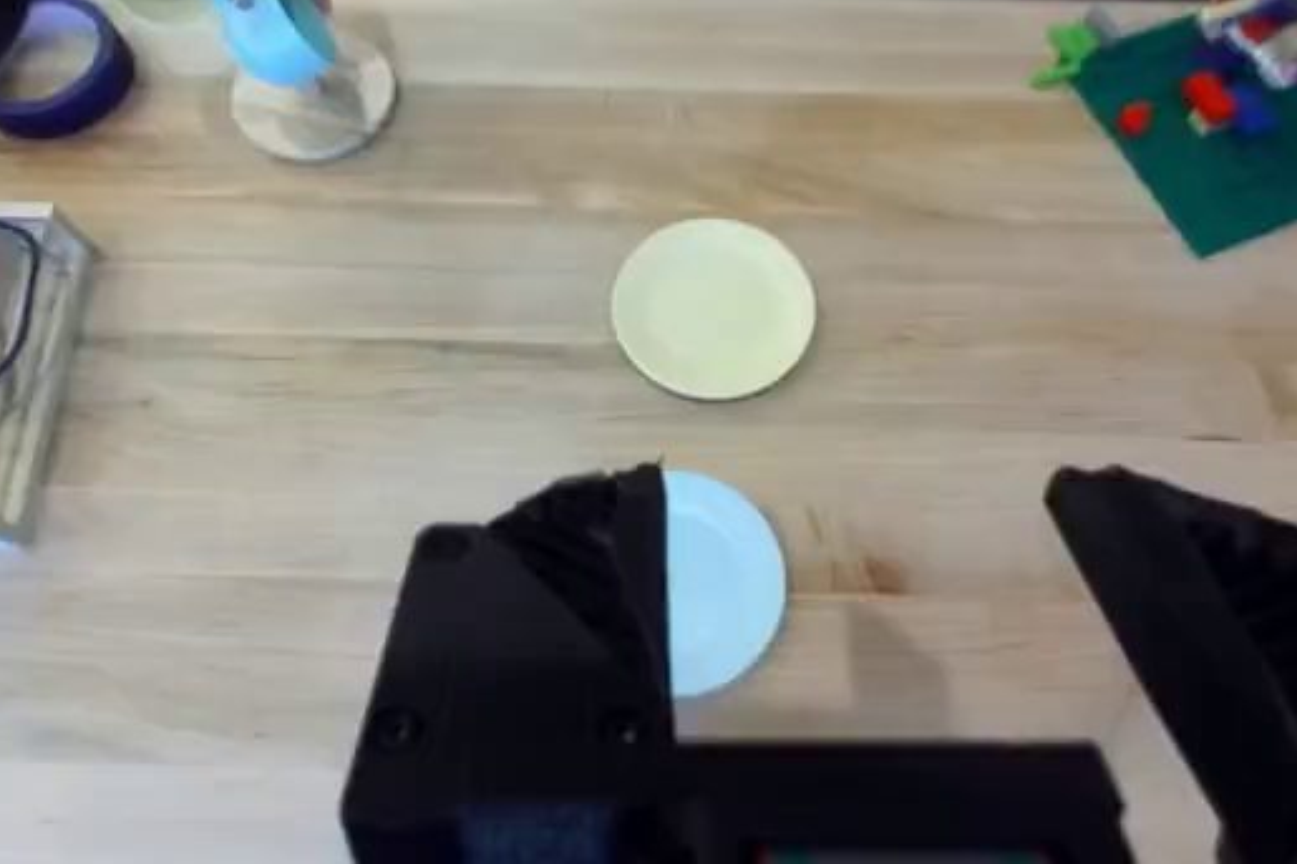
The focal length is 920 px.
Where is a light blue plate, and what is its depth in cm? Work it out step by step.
Pixel: (729, 583)
Opposite edges: (723, 483), (729, 684)
Size in pixels = sqrt((729 - 723)^2 + (684 - 483)^2) = 201 px
Physical size: about 10.1 cm
Depth = focal length * physical size / size in pixels = 920 * 10.1 / 201 = 46.2 cm
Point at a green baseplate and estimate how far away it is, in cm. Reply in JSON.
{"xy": [1232, 190], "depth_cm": 55.5}
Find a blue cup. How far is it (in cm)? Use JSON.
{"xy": [275, 18], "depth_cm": 45.9}
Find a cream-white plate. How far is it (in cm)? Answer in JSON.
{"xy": [711, 311], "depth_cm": 52.3}
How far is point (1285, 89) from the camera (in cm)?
58.2
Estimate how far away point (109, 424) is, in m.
0.504
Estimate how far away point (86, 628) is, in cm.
46.6
